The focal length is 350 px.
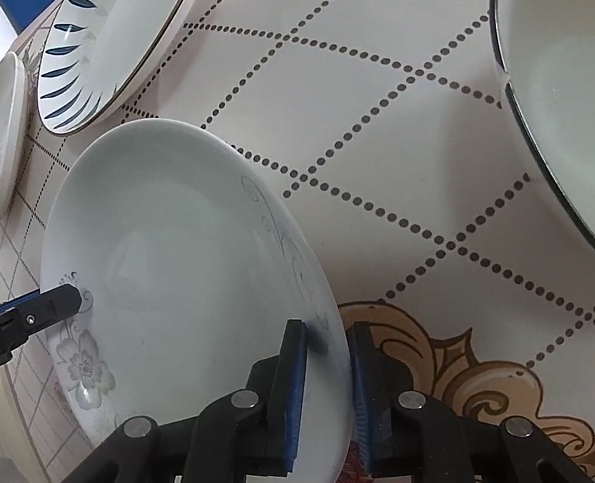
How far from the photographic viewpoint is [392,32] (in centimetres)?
12.0

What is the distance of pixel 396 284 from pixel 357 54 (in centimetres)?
9.3

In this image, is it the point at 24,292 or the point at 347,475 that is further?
the point at 24,292

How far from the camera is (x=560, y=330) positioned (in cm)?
9.9

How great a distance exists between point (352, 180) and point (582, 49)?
112 mm

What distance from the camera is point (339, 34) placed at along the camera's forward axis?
0.130 meters

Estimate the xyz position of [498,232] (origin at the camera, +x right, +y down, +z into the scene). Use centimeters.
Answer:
(7.0, -0.3, 10.9)

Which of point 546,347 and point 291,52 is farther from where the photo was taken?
point 291,52

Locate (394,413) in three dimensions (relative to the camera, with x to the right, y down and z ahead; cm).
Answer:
(2.2, 4.0, 7.3)

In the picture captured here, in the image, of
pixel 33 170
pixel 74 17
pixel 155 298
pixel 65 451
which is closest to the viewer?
pixel 155 298

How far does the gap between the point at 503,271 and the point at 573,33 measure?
0.103 metres

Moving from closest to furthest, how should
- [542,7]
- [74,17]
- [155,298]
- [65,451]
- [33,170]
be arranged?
[542,7]
[155,298]
[74,17]
[33,170]
[65,451]

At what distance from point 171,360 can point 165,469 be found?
0.111 m

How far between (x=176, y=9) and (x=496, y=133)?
0.148 m

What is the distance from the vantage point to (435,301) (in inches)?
4.70

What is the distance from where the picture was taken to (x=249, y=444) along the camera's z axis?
67mm

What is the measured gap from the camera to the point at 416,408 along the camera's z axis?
0.235ft

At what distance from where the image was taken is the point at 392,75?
0.400 feet

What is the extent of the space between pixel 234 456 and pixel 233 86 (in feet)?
0.486

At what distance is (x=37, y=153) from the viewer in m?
0.247

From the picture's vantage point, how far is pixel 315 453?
0.113 m

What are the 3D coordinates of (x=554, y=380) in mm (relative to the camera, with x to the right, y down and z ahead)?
(97, 54, 99)

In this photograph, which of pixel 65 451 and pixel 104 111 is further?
pixel 65 451
